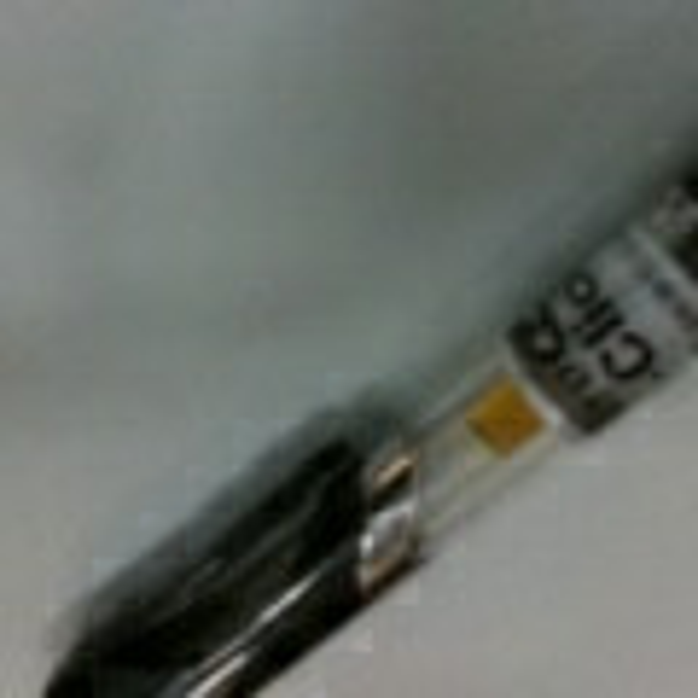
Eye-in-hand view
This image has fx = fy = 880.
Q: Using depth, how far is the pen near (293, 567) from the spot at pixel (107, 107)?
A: The estimated distance from the spot at pixel (107, 107) to the pen near (293, 567) is 4.4 centimeters.
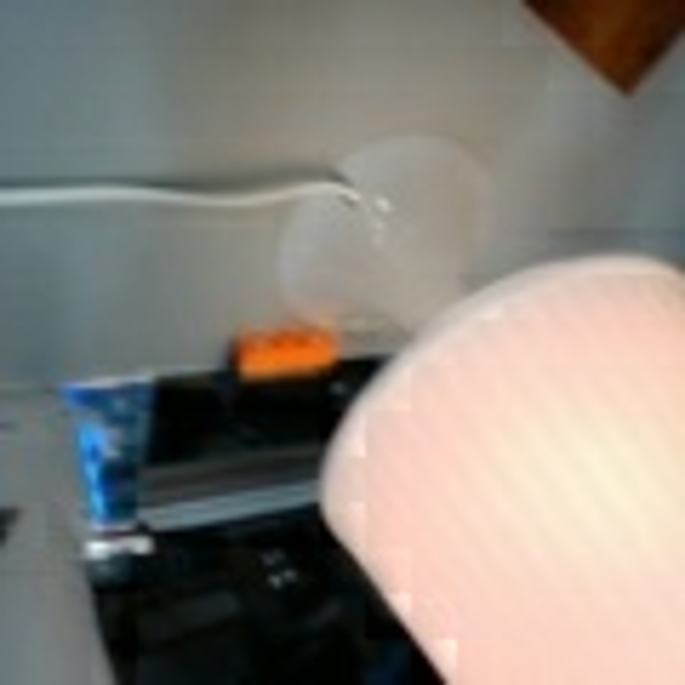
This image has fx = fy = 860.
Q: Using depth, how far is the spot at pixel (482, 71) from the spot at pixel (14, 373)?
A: The estimated distance from the spot at pixel (14, 373) to the spot at pixel (482, 71) is 27.7 centimeters.
